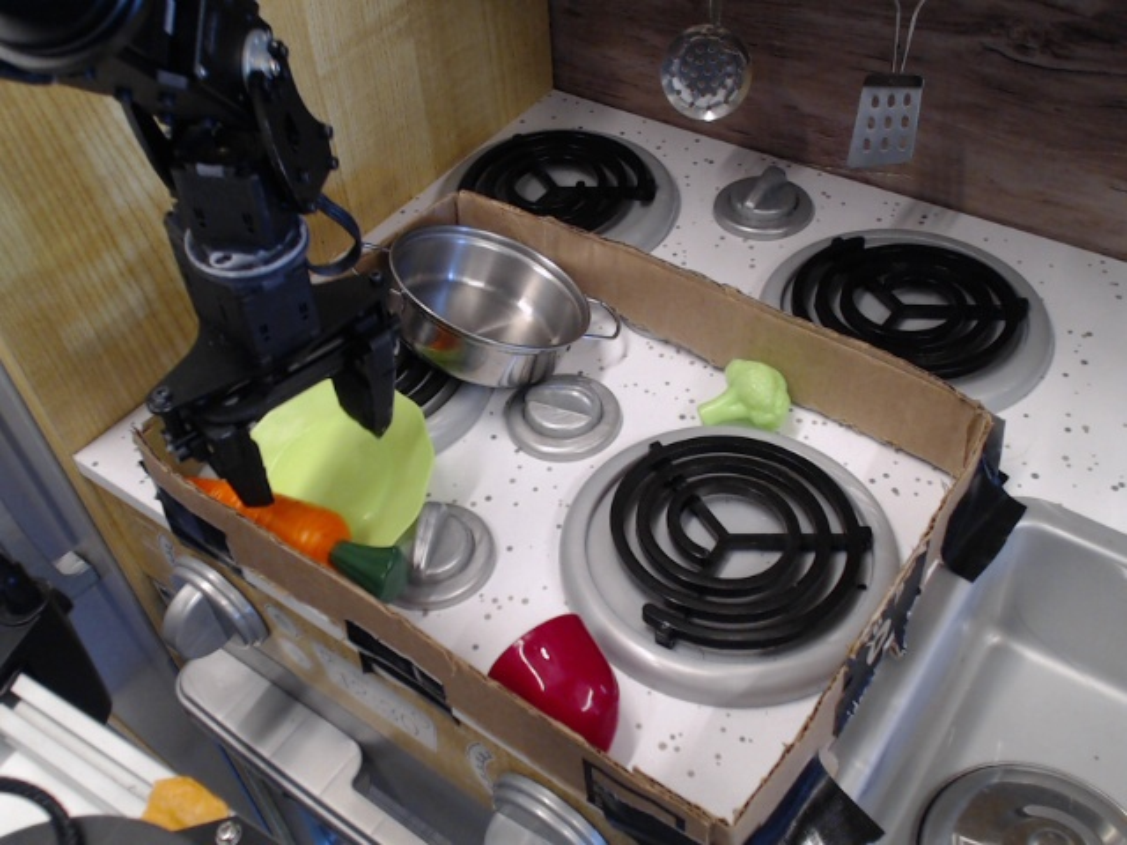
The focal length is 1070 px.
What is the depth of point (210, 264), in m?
0.34
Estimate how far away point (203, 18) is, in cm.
27.7
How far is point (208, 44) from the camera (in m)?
0.28
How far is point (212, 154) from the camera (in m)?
0.33
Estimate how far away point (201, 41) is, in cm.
27.8
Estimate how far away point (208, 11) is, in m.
0.28
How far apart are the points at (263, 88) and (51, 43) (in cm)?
7.9
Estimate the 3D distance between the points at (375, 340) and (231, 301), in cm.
6.4
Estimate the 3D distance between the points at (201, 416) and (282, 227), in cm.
7.7
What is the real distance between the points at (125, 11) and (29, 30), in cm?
2.0
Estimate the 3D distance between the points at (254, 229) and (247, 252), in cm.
1.1
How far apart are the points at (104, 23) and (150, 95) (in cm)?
5.4
